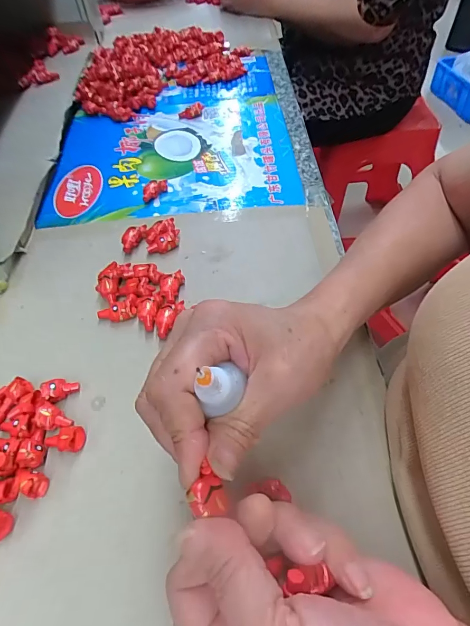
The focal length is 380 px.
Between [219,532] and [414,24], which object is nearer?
[219,532]

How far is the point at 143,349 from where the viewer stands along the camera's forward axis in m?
0.309

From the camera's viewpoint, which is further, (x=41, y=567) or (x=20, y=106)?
(x=20, y=106)

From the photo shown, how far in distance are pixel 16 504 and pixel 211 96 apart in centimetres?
55.8

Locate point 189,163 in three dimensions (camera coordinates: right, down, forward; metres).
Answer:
(-0.056, -0.181, 0.468)

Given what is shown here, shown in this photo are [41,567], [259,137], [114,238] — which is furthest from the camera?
[259,137]

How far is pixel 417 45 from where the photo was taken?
2.629 ft

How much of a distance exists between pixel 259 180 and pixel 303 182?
54 mm

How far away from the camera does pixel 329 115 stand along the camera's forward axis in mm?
862

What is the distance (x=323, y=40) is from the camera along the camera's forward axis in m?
0.779

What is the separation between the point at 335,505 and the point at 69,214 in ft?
1.255

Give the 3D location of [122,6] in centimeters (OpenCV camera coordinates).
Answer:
(-24.2, -65.9, 82.5)

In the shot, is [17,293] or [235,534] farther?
[17,293]

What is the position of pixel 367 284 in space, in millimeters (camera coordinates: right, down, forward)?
(84, -18, 245)

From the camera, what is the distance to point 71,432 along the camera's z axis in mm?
260

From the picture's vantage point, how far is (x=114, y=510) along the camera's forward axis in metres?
0.245

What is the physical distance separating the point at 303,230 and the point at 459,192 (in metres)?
0.144

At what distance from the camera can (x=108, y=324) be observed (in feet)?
1.071

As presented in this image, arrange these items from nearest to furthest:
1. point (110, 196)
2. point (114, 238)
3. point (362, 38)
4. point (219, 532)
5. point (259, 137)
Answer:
point (219, 532), point (114, 238), point (110, 196), point (259, 137), point (362, 38)

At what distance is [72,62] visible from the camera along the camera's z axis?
0.612 meters

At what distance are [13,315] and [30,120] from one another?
31.1 cm

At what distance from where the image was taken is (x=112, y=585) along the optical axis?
22.1 cm

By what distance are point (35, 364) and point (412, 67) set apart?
0.942 metres
